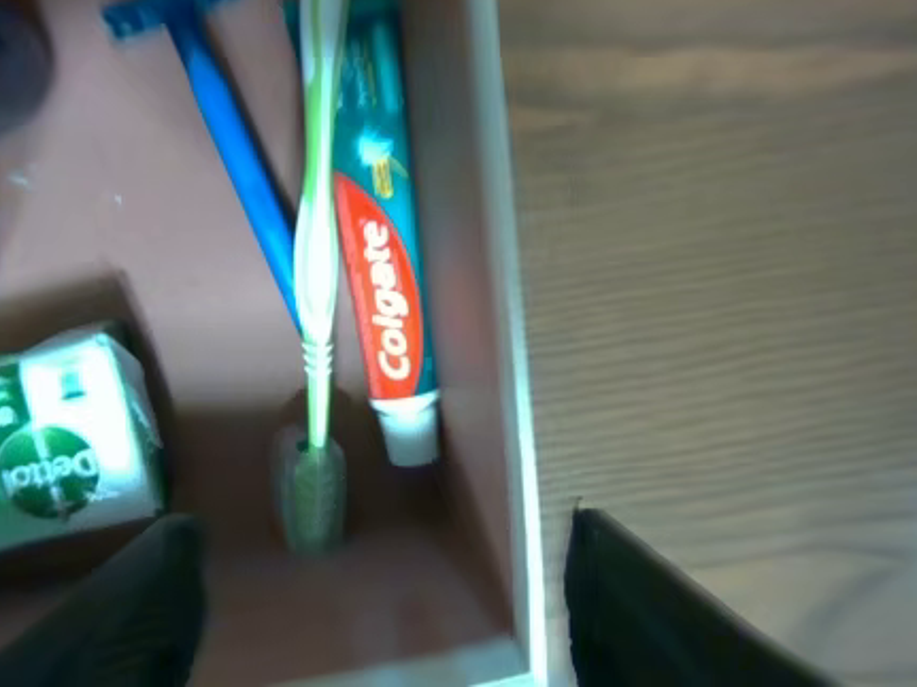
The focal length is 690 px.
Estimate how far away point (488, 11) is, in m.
0.128
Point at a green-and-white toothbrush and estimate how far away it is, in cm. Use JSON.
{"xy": [313, 466], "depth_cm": 21.2}
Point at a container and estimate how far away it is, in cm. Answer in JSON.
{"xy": [409, 611], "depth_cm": 17.6}
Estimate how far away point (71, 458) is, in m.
0.188
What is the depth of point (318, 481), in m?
0.212
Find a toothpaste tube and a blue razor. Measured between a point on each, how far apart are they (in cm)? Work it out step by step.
Toothpaste tube: at (371, 158), depth ≈ 19.8 cm
Blue razor: at (173, 7), depth ≈ 19.8 cm
Offset in the image plane ≈ 7.2 cm
Depth offset = 19.8 - 19.8 = 0.0 cm
Total distance = √(offset in the image plane² + depth offset²) = √(7.2² + 0.0²) = 7.2 cm
